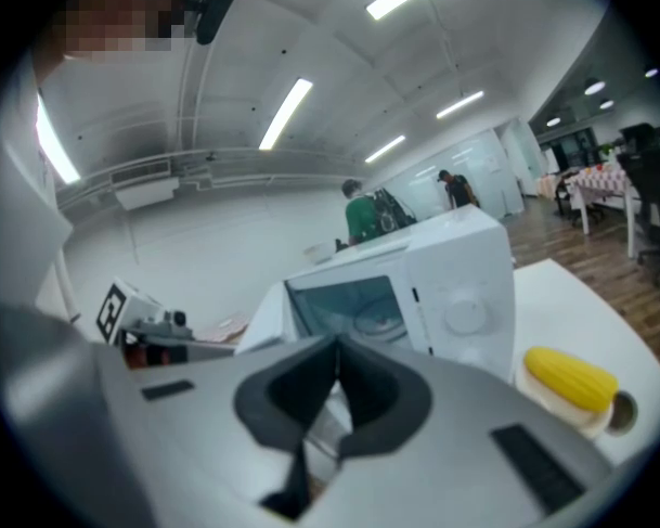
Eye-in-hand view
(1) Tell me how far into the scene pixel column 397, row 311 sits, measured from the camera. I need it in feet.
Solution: 1.4 feet
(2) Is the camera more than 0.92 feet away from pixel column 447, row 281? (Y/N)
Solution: N
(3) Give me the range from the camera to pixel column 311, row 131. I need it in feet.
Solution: 10.7 feet
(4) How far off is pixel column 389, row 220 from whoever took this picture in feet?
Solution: 4.3 feet
